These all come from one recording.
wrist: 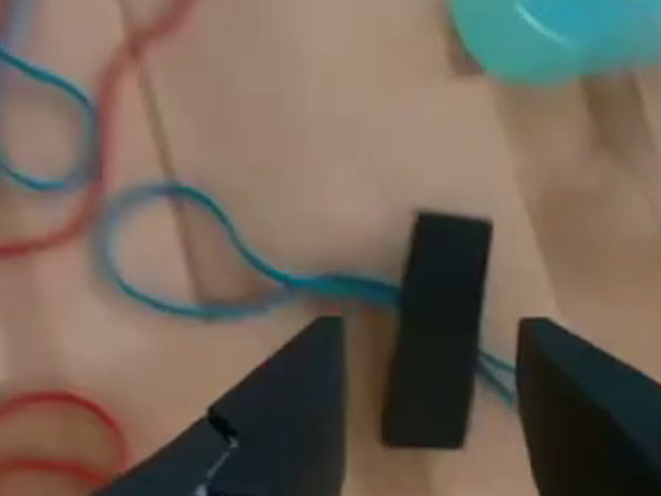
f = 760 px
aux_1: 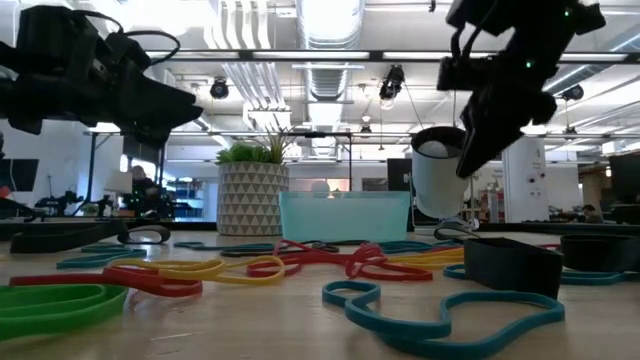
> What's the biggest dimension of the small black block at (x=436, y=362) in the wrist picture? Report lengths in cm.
5.6 cm
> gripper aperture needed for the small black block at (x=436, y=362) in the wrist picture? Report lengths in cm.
2.0 cm
